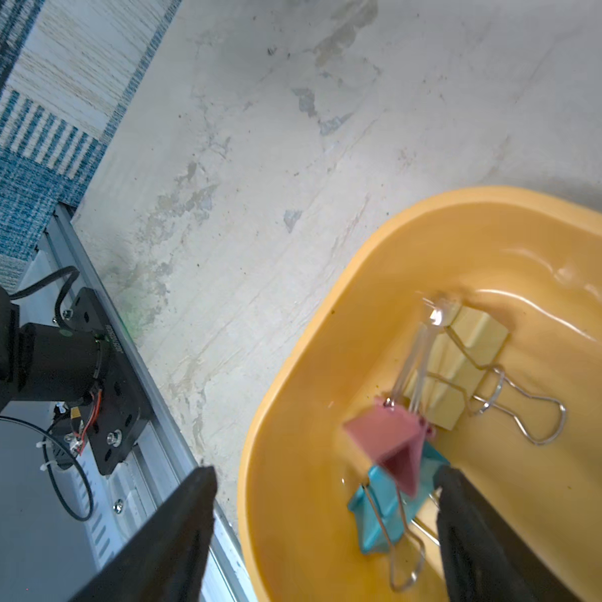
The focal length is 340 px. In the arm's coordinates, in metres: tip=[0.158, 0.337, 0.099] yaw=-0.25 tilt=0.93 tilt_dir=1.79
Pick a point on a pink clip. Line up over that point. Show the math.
Pink clip: pixel (386, 435)
Where the gripper would land: (398, 470)
Gap right in the image ≈ -0.004 m
Gap up in the image ≈ 0.013 m
Image right, in the arm's axes = (cos(yaw), sin(yaw)) = (cos(-0.25), sin(-0.25)) = (0.969, -0.247)
Image up, in the arm's axes = (-sin(yaw), cos(yaw)) = (0.247, 0.969)
Move = gap right · image right + gap up · image up = -0.004 · (0.969, -0.247) + 0.013 · (0.247, 0.969) = (-0.001, 0.014) m
New position = tip + move = (0.158, 0.337) + (-0.001, 0.014) = (0.157, 0.351) m
Length of the move = √((-0.001)² + 0.014²) = 0.014 m
Lined up before moving (within 0.02 m)? 0.014 < 0.02, so yes
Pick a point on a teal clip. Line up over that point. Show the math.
Teal clip: pixel (369, 525)
Where the gripper would land: (398, 470)
Gap right in the image ≈ -0.020 m
Gap up in the image ≈ -0.024 m
Image right, in the arm's axes = (cos(yaw), sin(yaw)) = (cos(-0.25), sin(-0.25)) = (0.969, -0.247)
Image up, in the arm's axes = (-sin(yaw), cos(yaw)) = (0.247, 0.969)
Move = gap right · image right + gap up · image up = -0.020 · (0.969, -0.247) + (-0.024) · (0.247, 0.969) = (-0.025, -0.018) m
New position = tip + move = (0.158, 0.337) + (-0.025, -0.018) = (0.133, 0.319) m
Length of the move = √((-0.025)² + (-0.018)²) = 0.031 m
Lined up before moving (within 0.02 m)? 0.031 ≥ 0.02, so no
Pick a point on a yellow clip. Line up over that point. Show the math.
Yellow clip: pixel (471, 354)
Where the gripper would land: (398, 470)
Gap right in the image ≈ 0.032 m
Gap up in the image ≈ 0.045 m
Image right, in the arm's axes = (cos(yaw), sin(yaw)) = (cos(-0.25), sin(-0.25)) = (0.969, -0.247)
Image up, in the arm's axes = (-sin(yaw), cos(yaw)) = (0.247, 0.969)
Move = gap right · image right + gap up · image up = 0.032 · (0.969, -0.247) + 0.045 · (0.247, 0.969) = (0.042, 0.036) m
New position = tip + move = (0.158, 0.337) + (0.042, 0.036) = (0.200, 0.373) m
Length of the move = √(0.042² + 0.036²) = 0.055 m
Lined up before moving (within 0.02 m)? 0.055 ≥ 0.02, so no
